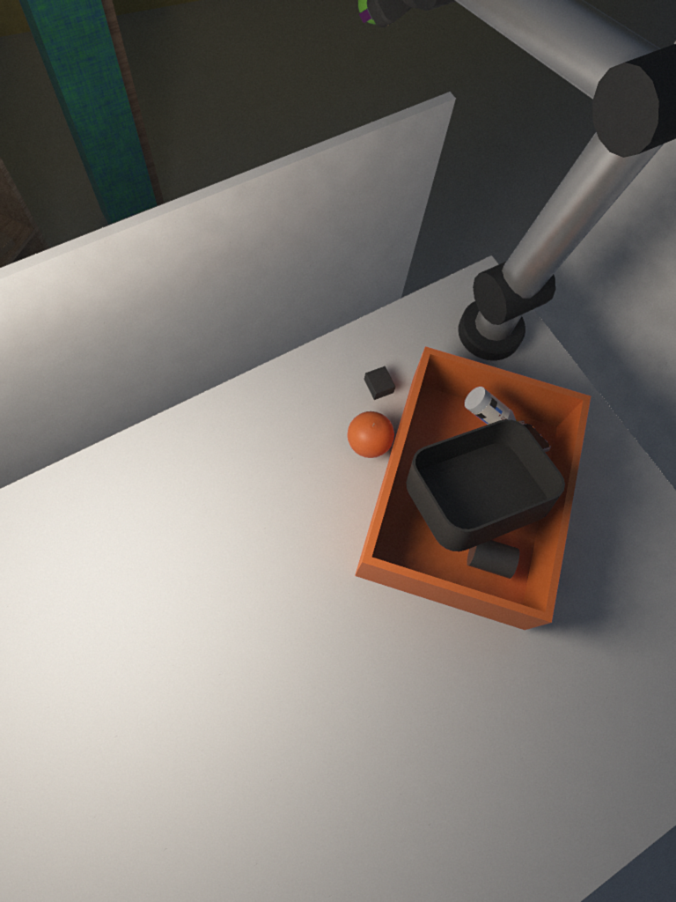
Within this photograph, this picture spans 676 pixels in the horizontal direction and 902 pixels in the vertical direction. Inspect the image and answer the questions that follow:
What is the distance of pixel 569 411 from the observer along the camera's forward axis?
115.7 centimetres

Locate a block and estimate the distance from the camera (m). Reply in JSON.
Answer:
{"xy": [379, 382], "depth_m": 1.196}

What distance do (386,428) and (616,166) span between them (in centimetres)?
52.0

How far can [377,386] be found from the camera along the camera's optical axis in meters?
1.19

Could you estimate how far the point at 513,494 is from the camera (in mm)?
1055

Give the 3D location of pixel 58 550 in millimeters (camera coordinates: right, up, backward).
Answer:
(-469, -168, -1074)

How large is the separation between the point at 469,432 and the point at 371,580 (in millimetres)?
300

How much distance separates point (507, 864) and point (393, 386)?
79.0 centimetres

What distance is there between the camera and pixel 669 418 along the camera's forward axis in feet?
4.80

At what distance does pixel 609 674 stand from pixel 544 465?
1.205 feet

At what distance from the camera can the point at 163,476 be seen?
113.3cm

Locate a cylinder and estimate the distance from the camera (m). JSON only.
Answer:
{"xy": [495, 558], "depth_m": 1.064}

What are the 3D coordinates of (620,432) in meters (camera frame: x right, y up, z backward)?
(0.540, 0.035, -1.225)

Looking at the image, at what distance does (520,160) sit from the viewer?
2.67 meters

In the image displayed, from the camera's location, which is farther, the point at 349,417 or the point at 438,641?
the point at 349,417

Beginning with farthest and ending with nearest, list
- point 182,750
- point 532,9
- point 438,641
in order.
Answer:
point 438,641, point 182,750, point 532,9

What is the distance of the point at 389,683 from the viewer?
103.4 cm

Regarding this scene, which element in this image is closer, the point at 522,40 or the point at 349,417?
the point at 522,40

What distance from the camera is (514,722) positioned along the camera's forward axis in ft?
3.37
